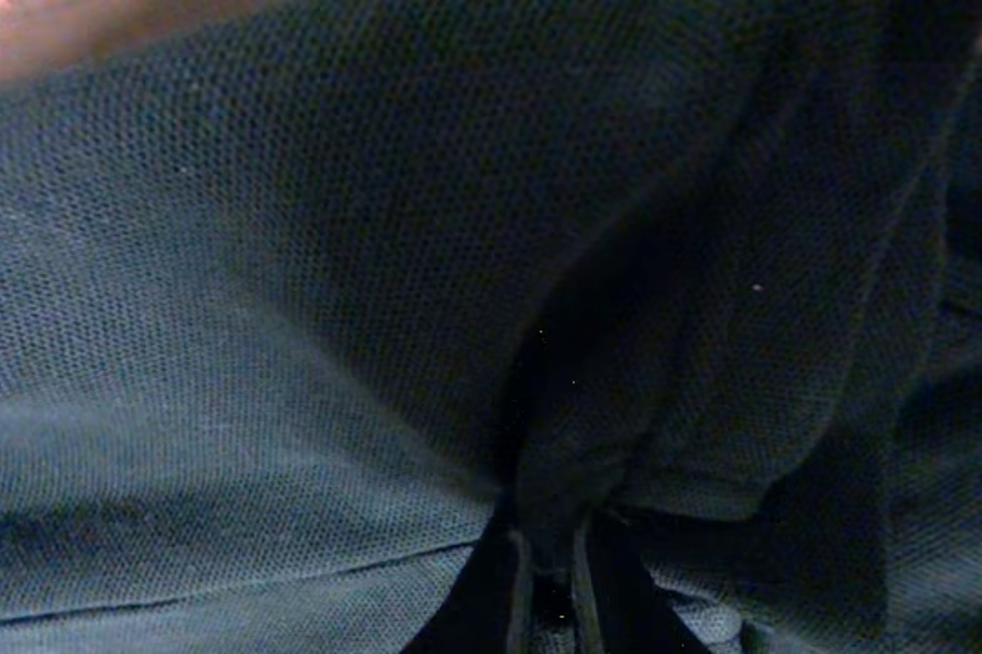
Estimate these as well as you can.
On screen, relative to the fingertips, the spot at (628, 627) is lower.
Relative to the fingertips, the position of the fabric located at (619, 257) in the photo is higher.
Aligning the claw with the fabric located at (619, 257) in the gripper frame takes 0.009 metres right and 0.047 metres up.
